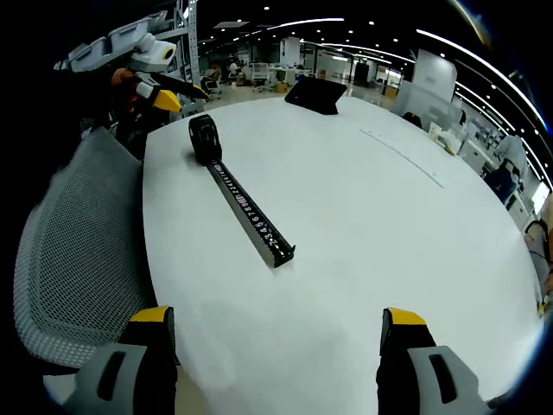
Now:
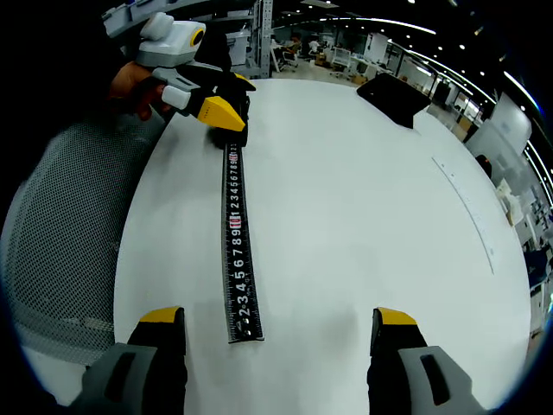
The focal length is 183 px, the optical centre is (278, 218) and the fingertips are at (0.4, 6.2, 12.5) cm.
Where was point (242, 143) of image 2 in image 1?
[218, 156]
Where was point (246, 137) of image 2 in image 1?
[220, 152]
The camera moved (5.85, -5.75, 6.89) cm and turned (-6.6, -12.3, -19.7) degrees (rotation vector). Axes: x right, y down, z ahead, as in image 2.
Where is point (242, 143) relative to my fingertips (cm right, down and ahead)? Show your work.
In image 1: (218, 156)
Lens distortion: small
Without the rotation = (218, 156) rotated by (6.6, 12.3, 19.7) degrees = (285, 124)
Shift in x = 285 − 242 = 43 px
Pixels from centre = 285 − 278 = 7 px
Depth = (focal length × move right − pixels from centre × move ahead) / shift = (183 × 5.85 − 7 × 6.89) / 43 = (1070.55 − 48.23) / 43 = 1022.32 / 43 = 23.8 cm
Right of the camera ≈ -5.0 cm
Down from the camera ≈ -10.6 cm
From the fingertips = (right, down, depth) − fingertips = (-5.0, -10.6, 23.8) − (0.4, 6.2, 12.5) = (-5.4, -16.8, 11.3) cm
Between the fingers? no
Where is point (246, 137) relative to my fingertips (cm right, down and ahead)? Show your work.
In image 1: (220, 152)
Lens distortion: small
Without the rotation = (220, 152) rotated by (6.6, 12.3, 19.7) degrees = (288, 120)
Shift in x = 288 − 246 = 42 px
Pixels from centre = 288 − 278 = 10 px
Depth = (focal length × move right − pixels from centre × move ahead) / shift = (183 × 5.85 − 10 × 6.89) / 42 = (1070.55 − 68.9) / 42 = 1001.65 / 42 = 23.8 cm
Right of the camera ≈ -4.4 cm
Down from the camera ≈ -11.6 cm
From the fingertips = (right, down, depth) − fingertips = (-4.4, -11.6, 23.8) − (0.4, 6.2, 12.5) = (-4.8, -17.8, 11.3) cm
Between the fingers? no
